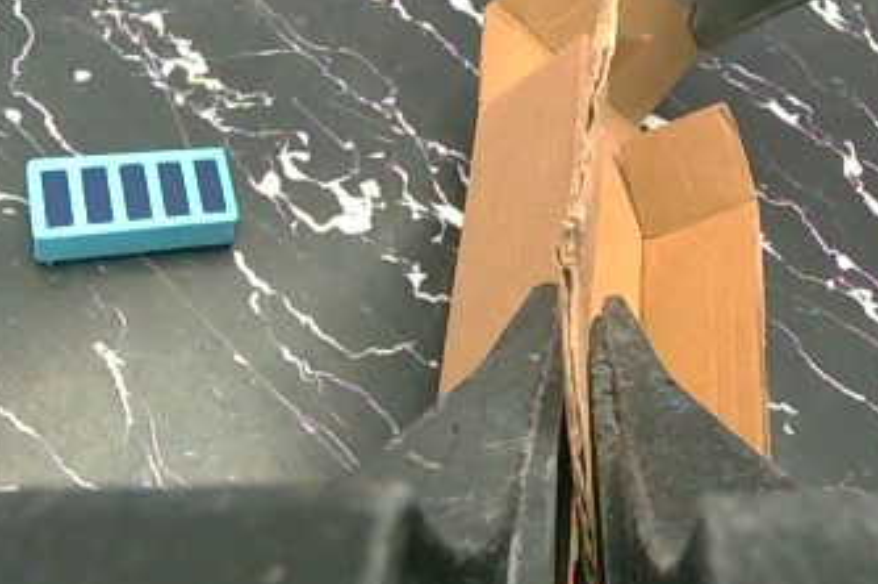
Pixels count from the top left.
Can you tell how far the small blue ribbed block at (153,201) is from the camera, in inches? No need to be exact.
12 inches
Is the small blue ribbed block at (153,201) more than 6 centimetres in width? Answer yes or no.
no
